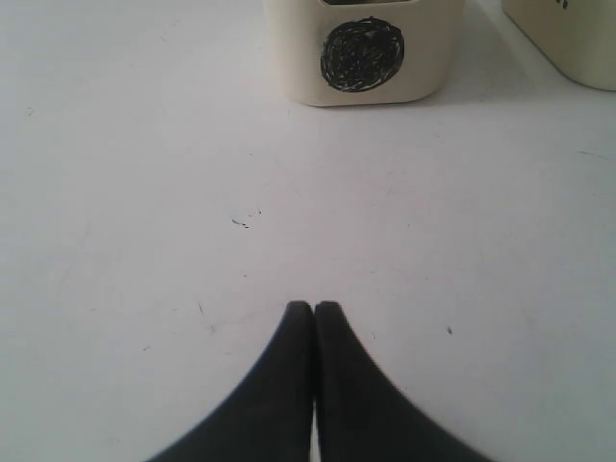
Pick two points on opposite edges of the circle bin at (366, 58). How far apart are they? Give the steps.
Actual size ~ 15.3 cm
Opposite edges: (274, 52), (453, 52)
Size in the image = 453 - 274 = 179 px
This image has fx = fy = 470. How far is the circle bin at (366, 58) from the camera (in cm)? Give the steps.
Distance = focal length * actual size / size in the image = 470 * 15.3 / 179 = 40.2 cm
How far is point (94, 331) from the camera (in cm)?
26.5
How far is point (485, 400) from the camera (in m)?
0.228
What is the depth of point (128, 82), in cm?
47.8
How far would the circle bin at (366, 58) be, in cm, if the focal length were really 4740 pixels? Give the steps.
Distance = focal length * actual size / size in the image = 4740 * 15.3 / 179 = 405.2 cm
